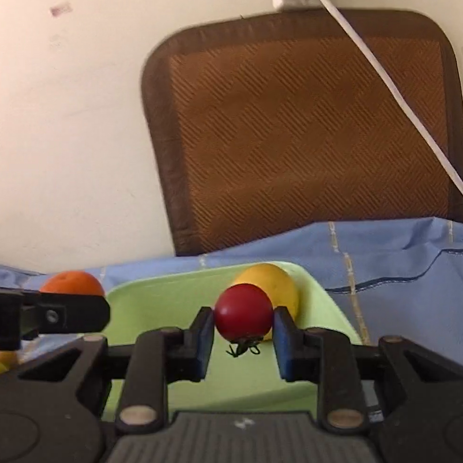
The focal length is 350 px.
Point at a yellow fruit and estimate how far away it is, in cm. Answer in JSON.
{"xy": [269, 277], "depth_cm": 25.7}
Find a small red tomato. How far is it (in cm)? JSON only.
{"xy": [243, 311], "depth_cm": 13.6}
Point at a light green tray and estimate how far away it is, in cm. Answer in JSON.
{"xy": [245, 383], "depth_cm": 23.1}
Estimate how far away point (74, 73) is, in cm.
38.8
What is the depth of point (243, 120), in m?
0.38
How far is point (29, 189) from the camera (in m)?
0.45
